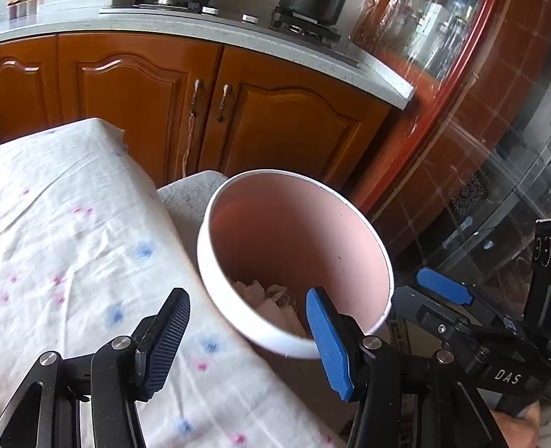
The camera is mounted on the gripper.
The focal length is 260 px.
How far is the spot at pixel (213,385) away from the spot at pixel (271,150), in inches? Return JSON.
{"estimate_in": 25.8}
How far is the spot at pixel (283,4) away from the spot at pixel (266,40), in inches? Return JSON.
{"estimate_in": 12.6}
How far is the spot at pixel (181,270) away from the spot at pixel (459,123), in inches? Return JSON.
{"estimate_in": 25.8}
